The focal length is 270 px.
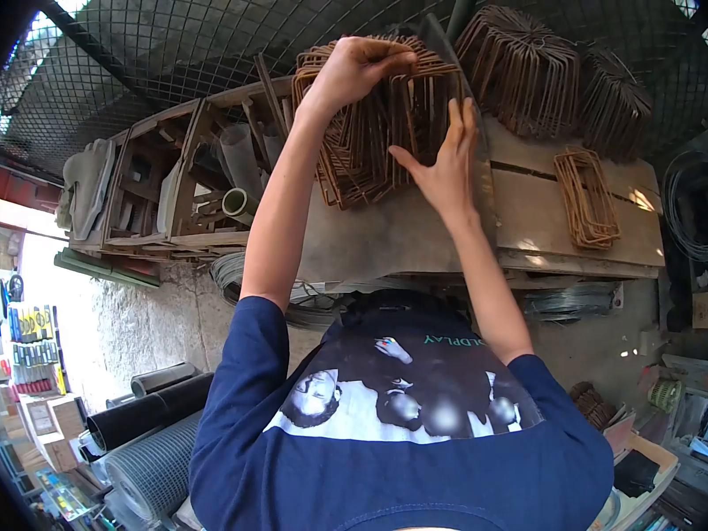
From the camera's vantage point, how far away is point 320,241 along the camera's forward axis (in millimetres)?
473

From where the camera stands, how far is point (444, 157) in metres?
0.317

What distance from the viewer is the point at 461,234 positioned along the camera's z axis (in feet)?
1.114

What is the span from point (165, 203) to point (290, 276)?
49.12 inches

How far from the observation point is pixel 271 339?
265mm

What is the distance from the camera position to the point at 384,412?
0.211 m

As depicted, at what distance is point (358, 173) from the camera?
17.90 inches

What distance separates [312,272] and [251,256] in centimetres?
18.8

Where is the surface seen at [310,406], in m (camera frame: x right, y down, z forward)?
(-0.041, 0.128, 0.222)

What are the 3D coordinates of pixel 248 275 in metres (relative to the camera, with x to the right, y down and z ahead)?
(-0.123, 0.012, 0.301)

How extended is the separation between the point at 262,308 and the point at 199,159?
80.3 cm

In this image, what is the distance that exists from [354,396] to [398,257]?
0.866 feet

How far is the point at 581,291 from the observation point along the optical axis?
2.186 feet

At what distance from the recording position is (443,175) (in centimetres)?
32.5

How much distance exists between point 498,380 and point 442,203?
0.229 meters

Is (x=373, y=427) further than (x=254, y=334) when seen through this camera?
No

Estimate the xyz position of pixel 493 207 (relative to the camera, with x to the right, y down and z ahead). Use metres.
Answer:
(0.257, -0.107, 0.447)

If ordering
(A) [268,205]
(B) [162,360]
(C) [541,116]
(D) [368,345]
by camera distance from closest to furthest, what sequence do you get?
(A) [268,205] < (D) [368,345] < (C) [541,116] < (B) [162,360]

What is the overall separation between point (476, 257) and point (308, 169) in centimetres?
24.1

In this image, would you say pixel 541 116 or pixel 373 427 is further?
pixel 541 116

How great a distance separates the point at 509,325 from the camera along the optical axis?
13.21 inches

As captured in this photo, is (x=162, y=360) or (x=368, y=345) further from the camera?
(x=162, y=360)

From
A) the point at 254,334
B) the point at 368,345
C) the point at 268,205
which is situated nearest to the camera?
the point at 254,334
